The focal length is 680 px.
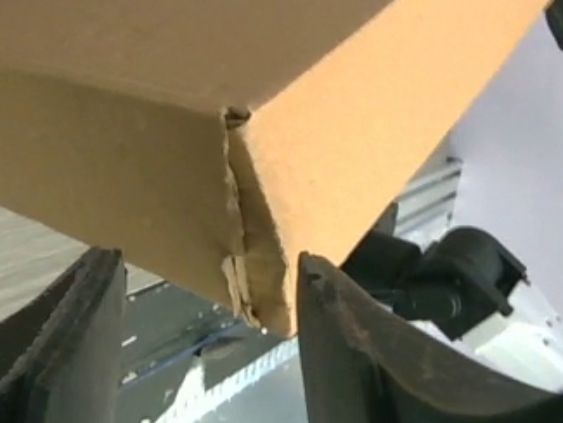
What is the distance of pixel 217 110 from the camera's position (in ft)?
0.469

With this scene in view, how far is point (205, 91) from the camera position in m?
0.150

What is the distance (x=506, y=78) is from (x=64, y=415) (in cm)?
83.0

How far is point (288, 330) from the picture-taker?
17.8 centimetres

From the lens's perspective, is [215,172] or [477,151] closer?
[215,172]

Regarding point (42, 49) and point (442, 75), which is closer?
point (42, 49)

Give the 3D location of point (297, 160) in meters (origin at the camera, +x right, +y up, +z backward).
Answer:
(0.003, 0.012, -0.160)

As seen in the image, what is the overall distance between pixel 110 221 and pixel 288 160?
6.4cm

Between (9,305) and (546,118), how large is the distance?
0.690m

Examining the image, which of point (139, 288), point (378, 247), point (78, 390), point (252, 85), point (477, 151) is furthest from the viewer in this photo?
point (477, 151)

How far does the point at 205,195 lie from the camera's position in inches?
6.25

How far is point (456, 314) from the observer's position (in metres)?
0.557

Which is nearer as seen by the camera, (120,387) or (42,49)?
(42,49)

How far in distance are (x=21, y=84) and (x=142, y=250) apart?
0.186 ft

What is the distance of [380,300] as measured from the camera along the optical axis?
59.6 cm

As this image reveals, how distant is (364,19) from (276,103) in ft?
0.142

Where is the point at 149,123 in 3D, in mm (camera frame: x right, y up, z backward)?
(-31, 20, -156)

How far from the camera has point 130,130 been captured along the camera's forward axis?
0.162 meters

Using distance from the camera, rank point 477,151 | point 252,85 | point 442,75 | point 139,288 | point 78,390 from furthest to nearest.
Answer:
point 477,151 → point 139,288 → point 442,75 → point 252,85 → point 78,390

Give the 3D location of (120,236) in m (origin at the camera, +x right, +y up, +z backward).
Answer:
(-0.047, -0.007, -0.195)

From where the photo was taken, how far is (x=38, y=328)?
0.311ft

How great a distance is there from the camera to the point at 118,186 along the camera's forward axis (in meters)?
0.179

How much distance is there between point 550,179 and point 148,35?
75.8 centimetres
